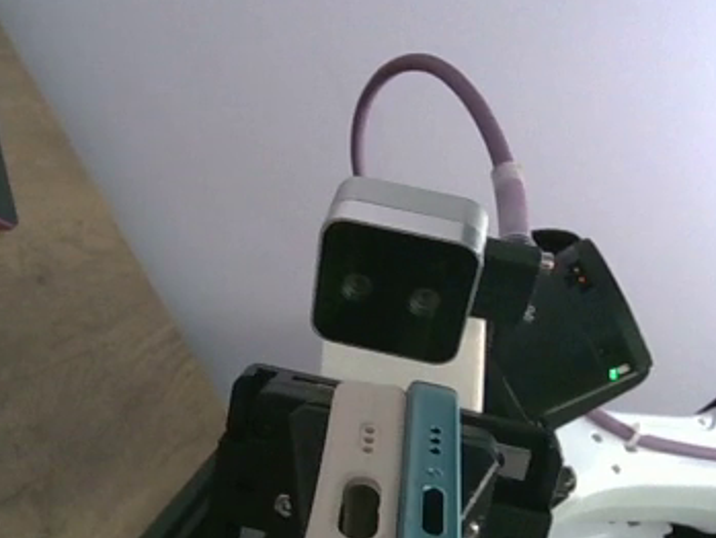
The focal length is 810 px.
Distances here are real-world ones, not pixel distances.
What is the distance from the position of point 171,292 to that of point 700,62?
1.767ft

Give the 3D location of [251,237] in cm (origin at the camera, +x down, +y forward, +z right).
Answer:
(-3.1, 79.6, -10.5)

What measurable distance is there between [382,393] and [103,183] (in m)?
0.74

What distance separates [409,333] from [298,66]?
58.9cm

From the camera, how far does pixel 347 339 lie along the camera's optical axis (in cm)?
22.5

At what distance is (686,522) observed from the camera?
0.46 m

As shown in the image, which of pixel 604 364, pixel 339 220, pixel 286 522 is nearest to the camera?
pixel 339 220

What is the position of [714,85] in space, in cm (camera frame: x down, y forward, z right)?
(-16.0, 71.3, 31.3)

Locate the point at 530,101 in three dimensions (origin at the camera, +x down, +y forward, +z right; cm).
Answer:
(-15.1, 74.0, 15.6)

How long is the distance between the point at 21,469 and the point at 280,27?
467mm

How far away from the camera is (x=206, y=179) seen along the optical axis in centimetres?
79.4

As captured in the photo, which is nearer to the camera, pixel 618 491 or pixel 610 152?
pixel 618 491

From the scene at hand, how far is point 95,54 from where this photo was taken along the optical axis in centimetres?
79.4

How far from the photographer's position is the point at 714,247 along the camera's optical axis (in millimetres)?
734

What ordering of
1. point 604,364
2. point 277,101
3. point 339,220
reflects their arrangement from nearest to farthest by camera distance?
point 339,220
point 604,364
point 277,101

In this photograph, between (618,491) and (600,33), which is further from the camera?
(600,33)

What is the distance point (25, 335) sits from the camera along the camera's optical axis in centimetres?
55.2

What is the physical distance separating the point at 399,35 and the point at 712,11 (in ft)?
0.90

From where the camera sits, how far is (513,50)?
0.73 m

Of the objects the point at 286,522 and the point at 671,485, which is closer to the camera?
the point at 286,522

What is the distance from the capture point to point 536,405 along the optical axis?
0.991 ft

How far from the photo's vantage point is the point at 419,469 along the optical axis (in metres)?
0.10

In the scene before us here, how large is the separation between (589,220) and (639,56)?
149 millimetres
